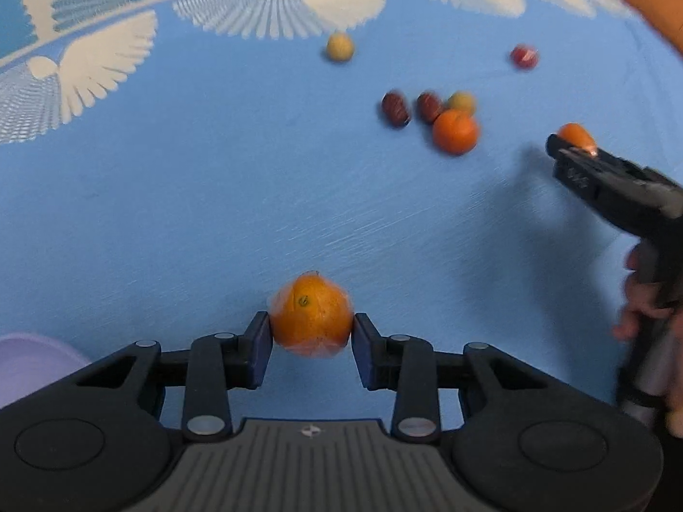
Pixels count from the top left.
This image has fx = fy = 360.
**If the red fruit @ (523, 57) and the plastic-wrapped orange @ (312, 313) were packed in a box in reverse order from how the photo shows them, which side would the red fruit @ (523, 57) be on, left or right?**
Left

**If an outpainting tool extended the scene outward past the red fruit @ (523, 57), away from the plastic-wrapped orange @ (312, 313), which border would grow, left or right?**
Right

